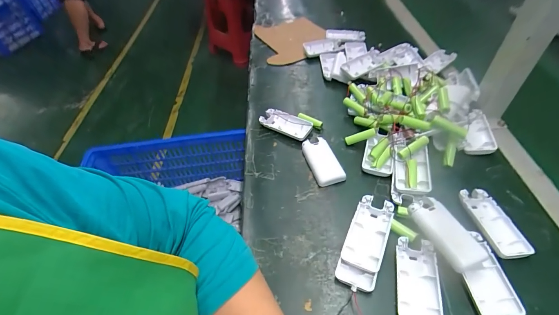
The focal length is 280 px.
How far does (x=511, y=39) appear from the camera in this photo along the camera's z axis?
0.368 metres

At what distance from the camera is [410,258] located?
0.344 m

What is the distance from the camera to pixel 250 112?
545mm

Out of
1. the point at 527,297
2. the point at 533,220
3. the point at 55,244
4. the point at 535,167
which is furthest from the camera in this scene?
the point at 535,167

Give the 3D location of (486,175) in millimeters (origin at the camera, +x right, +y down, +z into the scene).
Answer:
(302, 26, 412)

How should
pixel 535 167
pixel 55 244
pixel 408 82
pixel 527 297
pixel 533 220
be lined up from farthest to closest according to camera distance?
pixel 408 82
pixel 535 167
pixel 533 220
pixel 527 297
pixel 55 244

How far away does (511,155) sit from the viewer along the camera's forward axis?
421 millimetres

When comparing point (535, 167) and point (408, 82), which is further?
point (408, 82)

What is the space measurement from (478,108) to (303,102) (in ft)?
0.967

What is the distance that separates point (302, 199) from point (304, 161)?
2.70 inches

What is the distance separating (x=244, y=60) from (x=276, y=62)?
50.49 inches

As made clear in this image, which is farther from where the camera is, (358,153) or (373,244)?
(358,153)

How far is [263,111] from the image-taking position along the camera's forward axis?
1.743 feet

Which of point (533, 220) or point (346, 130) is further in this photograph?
point (346, 130)

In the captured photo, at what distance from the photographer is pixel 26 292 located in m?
0.154

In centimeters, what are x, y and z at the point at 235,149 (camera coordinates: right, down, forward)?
(-16.1, -2.9, 103.3)

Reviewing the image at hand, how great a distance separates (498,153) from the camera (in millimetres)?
415

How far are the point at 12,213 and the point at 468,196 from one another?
462 millimetres

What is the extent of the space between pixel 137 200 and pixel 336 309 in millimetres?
246

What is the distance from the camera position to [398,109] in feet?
1.508

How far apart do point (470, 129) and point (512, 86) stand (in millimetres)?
80

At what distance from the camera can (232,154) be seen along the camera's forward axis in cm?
106.5

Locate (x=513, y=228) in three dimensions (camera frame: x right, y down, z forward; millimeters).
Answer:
(286, 87, 344)
